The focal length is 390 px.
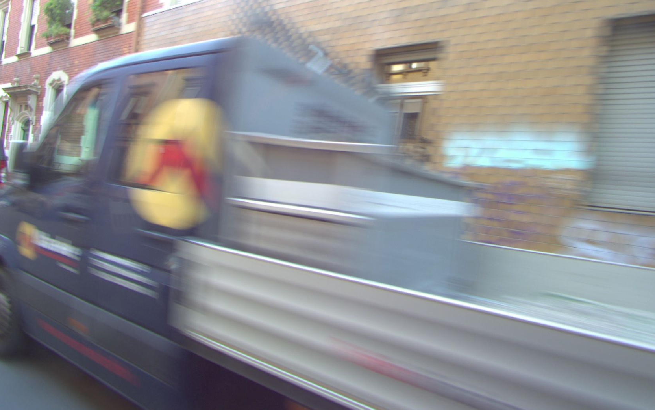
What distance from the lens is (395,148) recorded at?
3.24m

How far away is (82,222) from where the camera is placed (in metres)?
2.36

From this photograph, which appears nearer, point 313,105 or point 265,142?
point 265,142

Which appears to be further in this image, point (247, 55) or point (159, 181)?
point (159, 181)

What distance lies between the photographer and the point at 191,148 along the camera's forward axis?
1904 mm

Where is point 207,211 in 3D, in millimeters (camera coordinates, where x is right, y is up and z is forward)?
(-589, -28, 1914)

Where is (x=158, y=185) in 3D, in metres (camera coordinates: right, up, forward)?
(-0.86, 0.09, 1.98)

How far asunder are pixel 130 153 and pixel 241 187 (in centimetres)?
118

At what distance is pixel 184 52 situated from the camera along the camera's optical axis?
2086 millimetres

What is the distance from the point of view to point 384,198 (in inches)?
63.1

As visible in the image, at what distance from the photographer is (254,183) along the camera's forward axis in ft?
5.64

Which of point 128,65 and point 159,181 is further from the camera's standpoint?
point 128,65

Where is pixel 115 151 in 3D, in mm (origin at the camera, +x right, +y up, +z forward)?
(-1285, 312, 2382)

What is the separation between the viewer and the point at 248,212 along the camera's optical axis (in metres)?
1.61

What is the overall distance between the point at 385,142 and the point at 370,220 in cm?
185

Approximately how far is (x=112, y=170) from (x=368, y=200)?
1.63 meters

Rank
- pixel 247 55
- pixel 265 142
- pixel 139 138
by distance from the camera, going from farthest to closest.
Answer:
1. pixel 139 138
2. pixel 247 55
3. pixel 265 142

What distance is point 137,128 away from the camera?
203cm

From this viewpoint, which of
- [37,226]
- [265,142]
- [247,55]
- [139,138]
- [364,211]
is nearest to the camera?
[364,211]

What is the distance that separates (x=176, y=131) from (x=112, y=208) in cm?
58

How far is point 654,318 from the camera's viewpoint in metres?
2.44

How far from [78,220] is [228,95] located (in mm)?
1328

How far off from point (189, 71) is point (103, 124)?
2.35 feet
